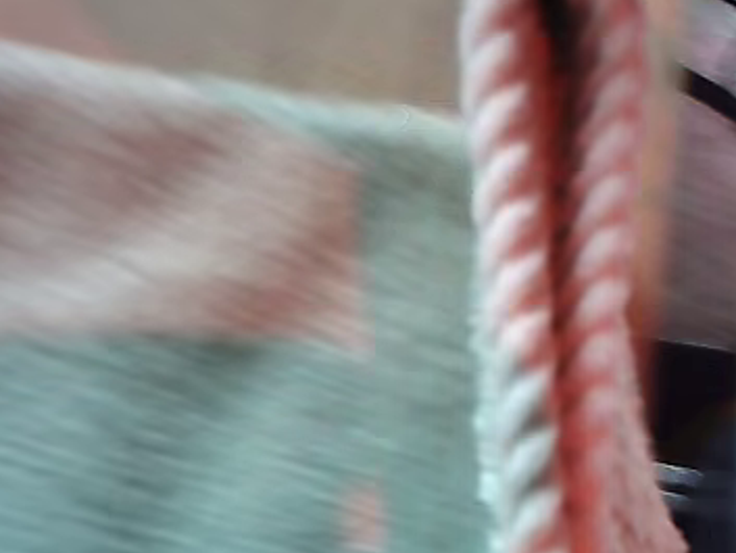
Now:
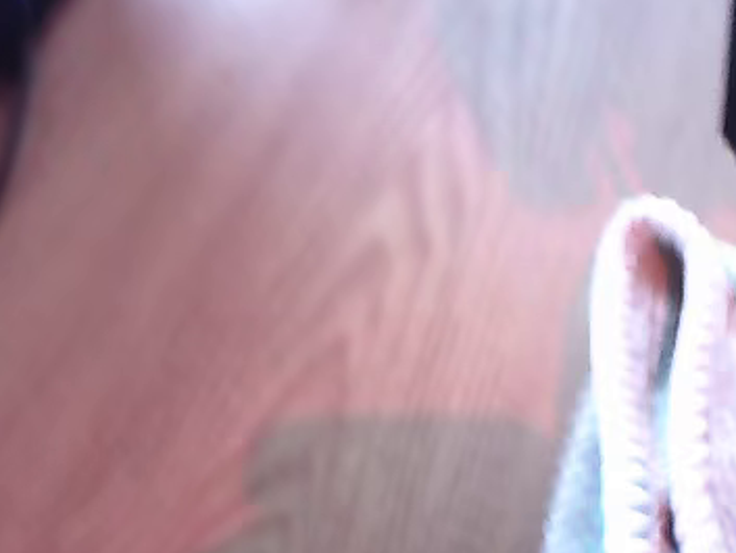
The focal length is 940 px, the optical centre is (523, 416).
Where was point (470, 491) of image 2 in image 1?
out of view
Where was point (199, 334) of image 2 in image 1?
out of view
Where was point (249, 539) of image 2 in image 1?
out of view
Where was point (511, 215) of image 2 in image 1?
out of view
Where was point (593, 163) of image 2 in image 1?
out of view
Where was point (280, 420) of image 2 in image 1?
out of view
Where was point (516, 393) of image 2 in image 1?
out of view
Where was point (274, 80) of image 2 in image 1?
out of view
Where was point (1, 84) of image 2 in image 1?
out of view
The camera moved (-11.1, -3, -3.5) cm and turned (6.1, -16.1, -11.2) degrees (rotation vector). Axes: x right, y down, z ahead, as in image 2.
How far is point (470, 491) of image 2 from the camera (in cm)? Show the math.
Match in image 1: out of view, so can't triangulate
Estimated depth ≈ 27.3 cm
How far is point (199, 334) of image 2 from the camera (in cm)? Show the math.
Match in image 1: out of view, so can't triangulate
Estimated depth ≈ 30.0 cm
